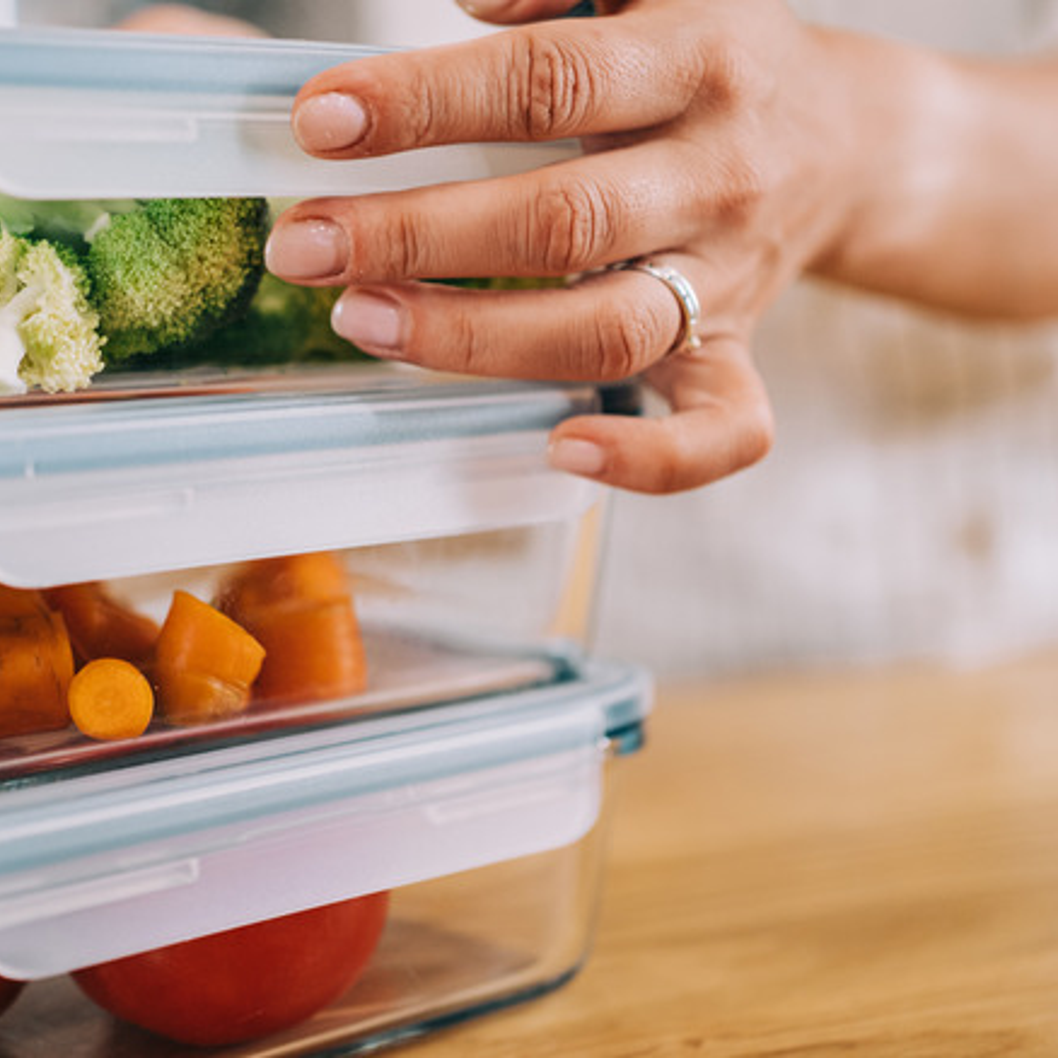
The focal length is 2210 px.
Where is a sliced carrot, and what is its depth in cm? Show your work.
Position in the image: (300, 626)
Edge pixels: (266, 559), (336, 696)
Size in the image = √((336 - 266)² + (696 - 559)²) = 154 px
Actual size ≈ 2.9 cm
Depth = focal length · actual size / size in the image = 2210 · 2.9 / 154 = 41.6 cm
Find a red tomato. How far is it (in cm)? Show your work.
Position in the image: (242, 974)
Edge pixels: (100, 1006), (378, 940)
Size in the image = √((378 - 100)² + (1006 - 940)²) = 286 px
Actual size ≈ 5.3 cm
Depth = focal length · actual size / size in the image = 2210 · 5.3 / 286 = 41.0 cm
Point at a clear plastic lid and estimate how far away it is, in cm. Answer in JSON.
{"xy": [83, 829], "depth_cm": 38.7}
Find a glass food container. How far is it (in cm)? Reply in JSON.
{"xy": [44, 578], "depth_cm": 38.3}
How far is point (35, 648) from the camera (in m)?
0.39
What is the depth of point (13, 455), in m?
0.38
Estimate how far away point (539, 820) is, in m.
0.45
